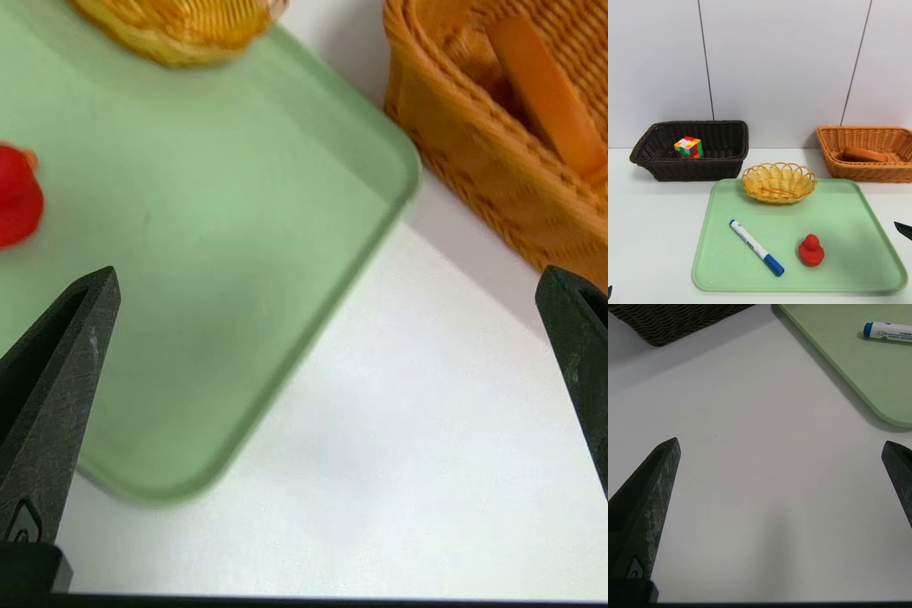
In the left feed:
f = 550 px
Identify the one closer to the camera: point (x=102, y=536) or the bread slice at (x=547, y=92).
point (x=102, y=536)
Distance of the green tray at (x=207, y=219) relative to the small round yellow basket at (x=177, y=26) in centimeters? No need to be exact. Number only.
11
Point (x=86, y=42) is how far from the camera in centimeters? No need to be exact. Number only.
30
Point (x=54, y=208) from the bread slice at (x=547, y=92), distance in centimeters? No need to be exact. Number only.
25
